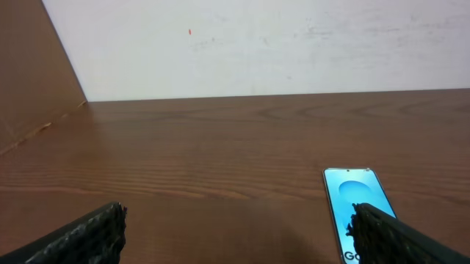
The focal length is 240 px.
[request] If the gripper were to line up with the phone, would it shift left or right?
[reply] Right.
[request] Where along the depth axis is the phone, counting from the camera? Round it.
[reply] 0.32 m.
